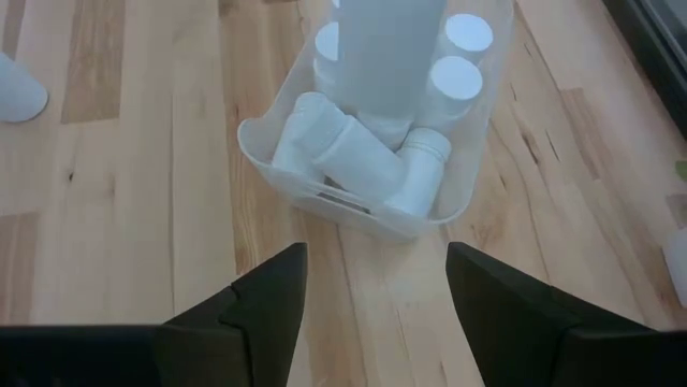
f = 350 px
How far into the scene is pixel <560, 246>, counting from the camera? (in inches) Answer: Looking through the camera, pixel <560, 246> is about 10.6 inches away.
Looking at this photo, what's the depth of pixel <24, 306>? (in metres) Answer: In camera coordinates, pixel <24, 306> has a depth of 0.234 metres.
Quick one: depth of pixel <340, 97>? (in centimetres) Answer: Pixel <340, 97> lies at roughly 22.9 centimetres from the camera.
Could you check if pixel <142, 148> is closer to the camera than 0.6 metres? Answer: yes
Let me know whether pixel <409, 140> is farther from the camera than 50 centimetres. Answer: no
